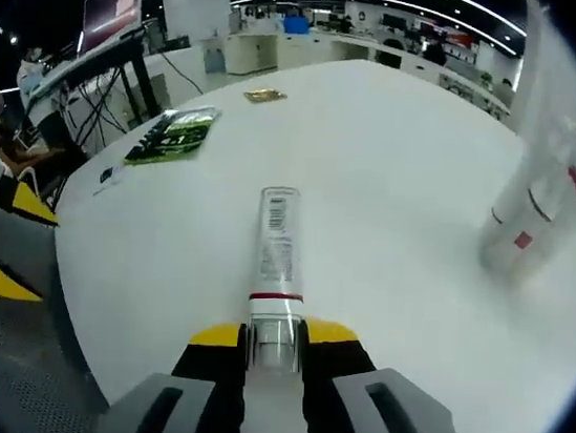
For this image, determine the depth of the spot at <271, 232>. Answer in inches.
About 5.3 inches from the camera.
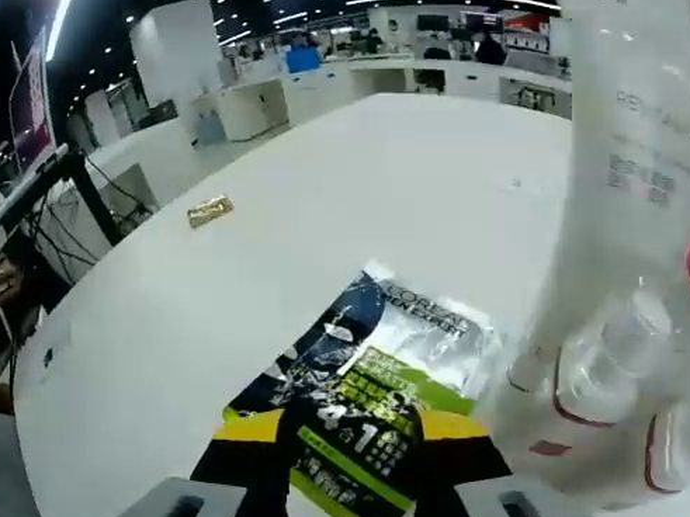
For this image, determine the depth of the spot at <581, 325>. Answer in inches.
About 2.5 inches from the camera.
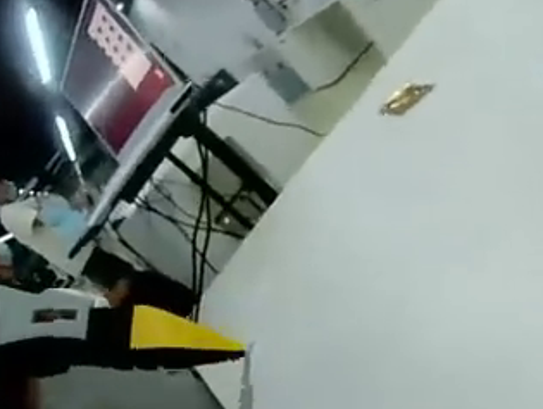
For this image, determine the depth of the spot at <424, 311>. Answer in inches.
About 8.1 inches from the camera.
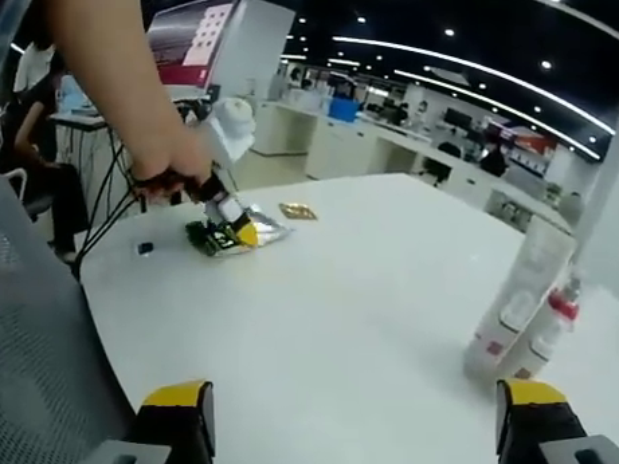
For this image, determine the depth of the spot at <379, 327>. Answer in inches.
About 12.0 inches from the camera.
